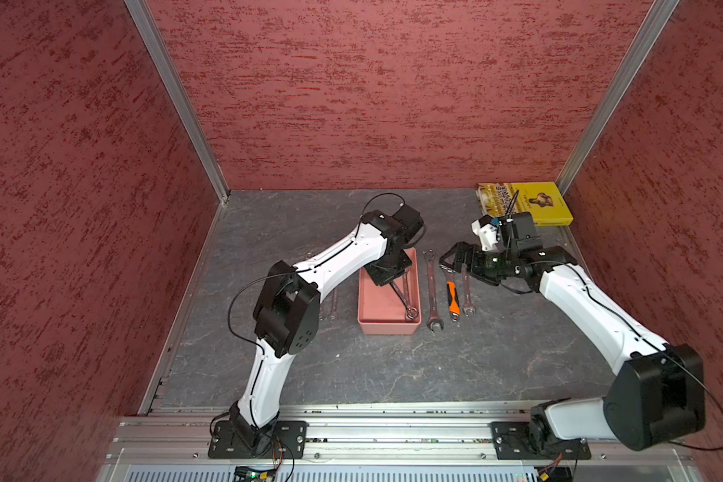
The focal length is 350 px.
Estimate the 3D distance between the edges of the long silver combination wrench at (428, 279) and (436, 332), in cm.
15.3
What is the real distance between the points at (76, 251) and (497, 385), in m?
0.94
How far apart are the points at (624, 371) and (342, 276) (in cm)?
40.9
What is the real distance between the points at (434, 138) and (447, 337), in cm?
59.5
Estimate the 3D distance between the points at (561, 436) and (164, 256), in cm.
99.9
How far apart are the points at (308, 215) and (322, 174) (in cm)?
15.5
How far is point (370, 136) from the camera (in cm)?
108.9
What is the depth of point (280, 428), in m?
0.77
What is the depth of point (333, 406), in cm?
81.5
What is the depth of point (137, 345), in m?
0.82
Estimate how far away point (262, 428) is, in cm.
63.9
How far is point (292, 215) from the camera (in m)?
1.17
